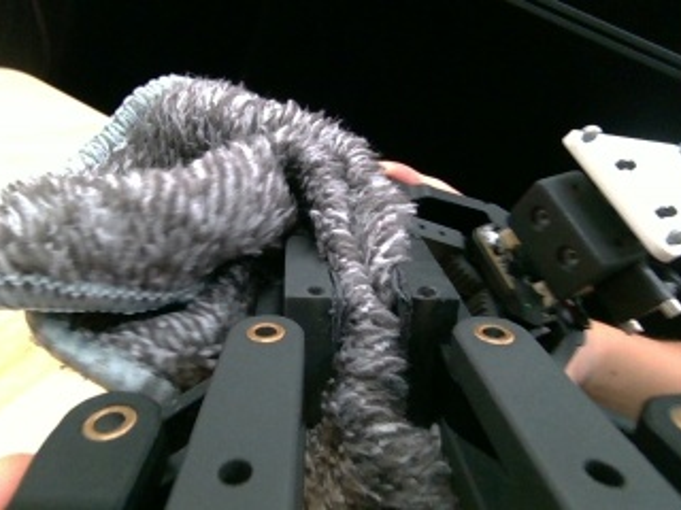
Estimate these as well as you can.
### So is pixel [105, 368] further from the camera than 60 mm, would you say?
yes

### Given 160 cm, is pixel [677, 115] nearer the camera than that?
yes

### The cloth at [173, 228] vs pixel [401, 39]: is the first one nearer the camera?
yes

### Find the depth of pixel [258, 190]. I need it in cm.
~9.4 cm

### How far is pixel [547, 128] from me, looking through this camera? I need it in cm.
~88.0 cm

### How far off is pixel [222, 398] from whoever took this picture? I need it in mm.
~58 mm

